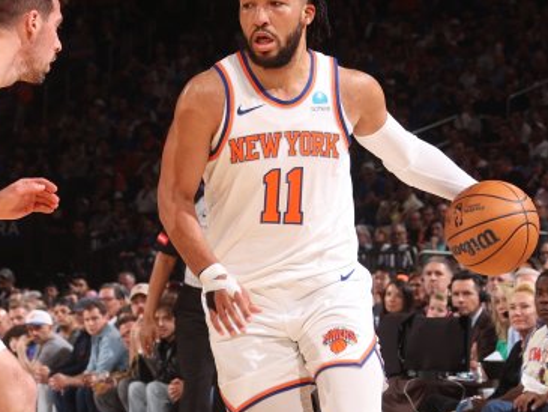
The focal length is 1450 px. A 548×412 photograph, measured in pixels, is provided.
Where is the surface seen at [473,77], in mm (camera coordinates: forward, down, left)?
(20391, -1796, -2798)

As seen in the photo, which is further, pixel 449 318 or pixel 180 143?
pixel 449 318

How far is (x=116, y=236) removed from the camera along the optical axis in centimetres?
1960

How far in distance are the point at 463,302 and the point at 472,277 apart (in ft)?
1.89

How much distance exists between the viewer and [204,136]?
4.54 m

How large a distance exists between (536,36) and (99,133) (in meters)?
7.14

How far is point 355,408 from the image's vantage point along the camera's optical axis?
4320 millimetres

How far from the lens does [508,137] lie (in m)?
18.0

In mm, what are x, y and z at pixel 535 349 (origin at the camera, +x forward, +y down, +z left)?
(7727, 767, -1397)

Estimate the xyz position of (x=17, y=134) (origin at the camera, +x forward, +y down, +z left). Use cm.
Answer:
(2377, -117, 422)

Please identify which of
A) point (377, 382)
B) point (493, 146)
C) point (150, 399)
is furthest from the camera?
point (493, 146)

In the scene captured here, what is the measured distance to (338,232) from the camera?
182 inches

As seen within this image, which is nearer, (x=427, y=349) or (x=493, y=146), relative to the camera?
(x=427, y=349)

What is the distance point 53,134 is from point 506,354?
15942mm

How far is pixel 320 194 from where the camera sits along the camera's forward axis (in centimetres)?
458

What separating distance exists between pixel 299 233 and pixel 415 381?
4.03 m

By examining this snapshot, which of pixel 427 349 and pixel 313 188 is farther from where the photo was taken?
pixel 427 349

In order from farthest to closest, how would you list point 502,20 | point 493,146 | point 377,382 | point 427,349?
point 502,20 > point 493,146 > point 427,349 > point 377,382

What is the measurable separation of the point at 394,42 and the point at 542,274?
48.6ft

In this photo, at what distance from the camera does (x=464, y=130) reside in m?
19.2

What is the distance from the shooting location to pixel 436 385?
27.4 feet

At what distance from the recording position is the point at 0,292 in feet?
64.6

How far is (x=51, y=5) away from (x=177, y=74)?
19.8 metres
